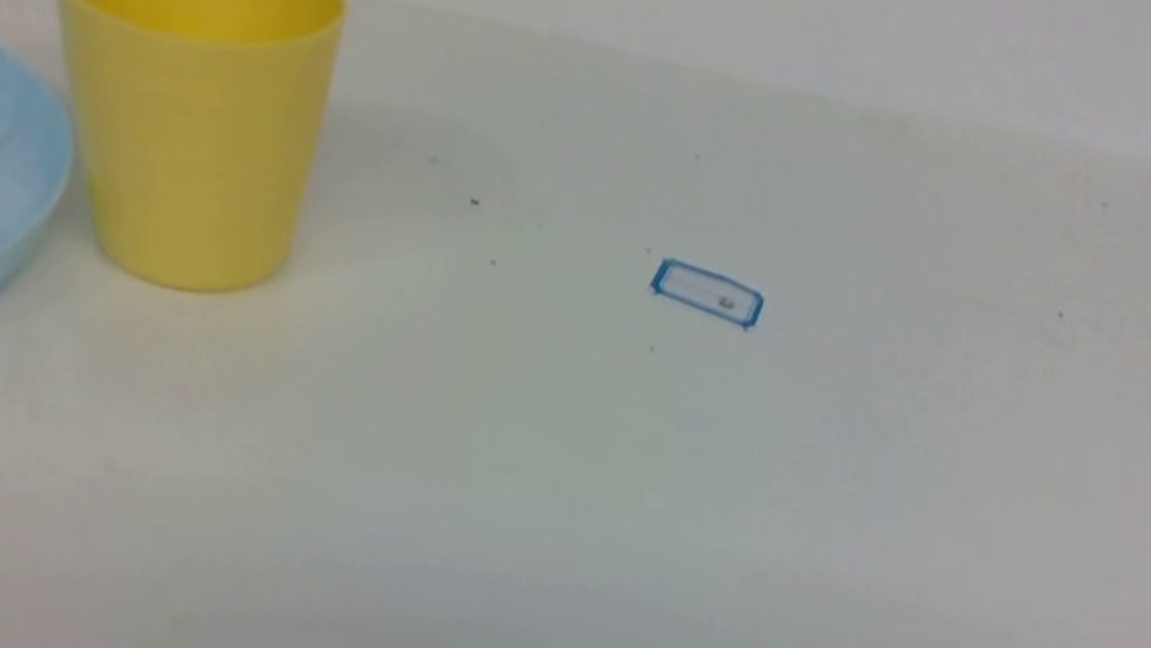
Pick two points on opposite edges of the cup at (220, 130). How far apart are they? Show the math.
Real size ≈ 6.1 cm
Opposite edges: (78, 130), (319, 130)
Size in pixels = 319 − 78 = 241 px
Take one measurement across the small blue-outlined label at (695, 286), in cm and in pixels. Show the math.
Real size ≈ 3.6 cm
Opposite edges: (657, 271), (760, 313)
Size in pixels = √((760 − 657)² + (313 − 271)²) = 111 px
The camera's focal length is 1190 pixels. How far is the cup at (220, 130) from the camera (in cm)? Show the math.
Depth = focal length × real size / size in pixels = 1190 × 6.1 / 241 = 30.1 cm
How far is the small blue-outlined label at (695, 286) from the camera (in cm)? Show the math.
Depth = focal length × real size / size in pixels = 1190 × 3.6 / 111 = 38.6 cm
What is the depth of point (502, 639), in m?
0.275
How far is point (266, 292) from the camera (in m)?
0.341
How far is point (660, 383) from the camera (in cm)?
35.2
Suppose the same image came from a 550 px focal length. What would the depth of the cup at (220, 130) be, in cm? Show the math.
Depth = focal length × real size / size in pixels = 550 × 6.1 / 241 = 13.9 cm
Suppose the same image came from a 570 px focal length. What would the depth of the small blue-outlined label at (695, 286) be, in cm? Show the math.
Depth = focal length × real size / size in pixels = 570 × 3.6 / 111 = 18.5 cm
